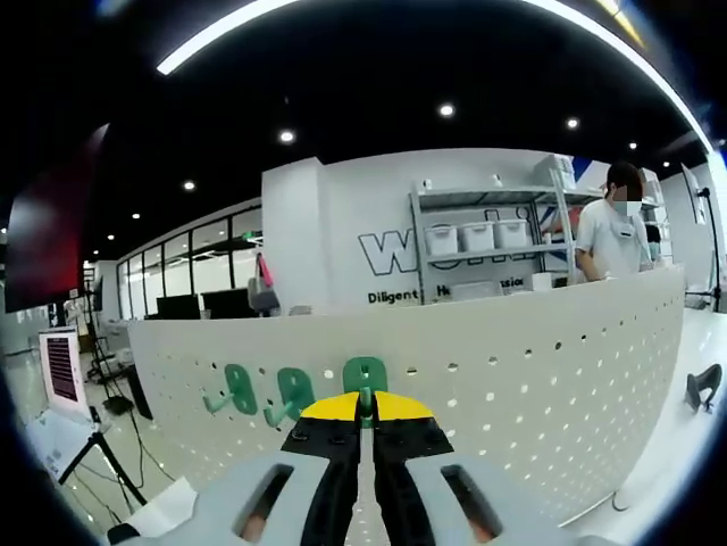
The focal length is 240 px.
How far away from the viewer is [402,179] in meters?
2.513

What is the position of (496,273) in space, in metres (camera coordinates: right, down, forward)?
(1.406, -0.091, 2.341)

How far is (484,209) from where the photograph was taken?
2363mm

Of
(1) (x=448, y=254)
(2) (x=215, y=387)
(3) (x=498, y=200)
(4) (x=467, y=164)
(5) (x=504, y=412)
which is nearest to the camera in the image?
(5) (x=504, y=412)

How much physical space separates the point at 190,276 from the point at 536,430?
4.821 m

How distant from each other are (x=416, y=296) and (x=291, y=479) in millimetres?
2540

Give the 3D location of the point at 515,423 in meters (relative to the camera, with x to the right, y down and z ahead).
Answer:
(0.104, 0.100, 0.124)

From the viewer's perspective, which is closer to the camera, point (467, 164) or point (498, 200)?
point (498, 200)

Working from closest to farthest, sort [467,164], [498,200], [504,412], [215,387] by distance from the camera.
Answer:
1. [504,412]
2. [215,387]
3. [498,200]
4. [467,164]

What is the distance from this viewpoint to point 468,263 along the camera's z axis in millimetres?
2397

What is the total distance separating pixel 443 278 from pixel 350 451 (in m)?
2.515

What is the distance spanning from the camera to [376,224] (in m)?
2.565

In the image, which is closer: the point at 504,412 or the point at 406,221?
the point at 504,412

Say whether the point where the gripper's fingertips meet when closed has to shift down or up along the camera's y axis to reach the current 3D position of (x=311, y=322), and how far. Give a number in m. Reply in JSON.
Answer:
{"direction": "up", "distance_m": 0.031}

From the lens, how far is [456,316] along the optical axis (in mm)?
129

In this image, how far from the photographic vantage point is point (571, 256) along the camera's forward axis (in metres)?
1.641

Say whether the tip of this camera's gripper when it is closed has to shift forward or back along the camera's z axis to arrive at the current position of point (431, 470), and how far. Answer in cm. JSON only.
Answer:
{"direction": "back", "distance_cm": 7.7}

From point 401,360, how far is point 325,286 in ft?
7.558

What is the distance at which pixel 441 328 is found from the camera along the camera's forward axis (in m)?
0.131

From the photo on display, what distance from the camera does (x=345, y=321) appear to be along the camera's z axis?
13.9cm

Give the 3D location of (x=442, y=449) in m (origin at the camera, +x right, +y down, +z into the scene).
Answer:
(0.024, 0.054, 0.061)

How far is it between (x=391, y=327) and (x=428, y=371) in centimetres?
3.6

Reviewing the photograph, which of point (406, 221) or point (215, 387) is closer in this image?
point (215, 387)

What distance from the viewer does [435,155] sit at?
2.446m

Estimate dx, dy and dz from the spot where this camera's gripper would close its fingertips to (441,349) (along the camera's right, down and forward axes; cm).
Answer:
(3.2, -1.6, 0.4)

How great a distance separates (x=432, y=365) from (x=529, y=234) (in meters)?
2.893

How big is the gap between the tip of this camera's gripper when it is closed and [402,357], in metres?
0.016
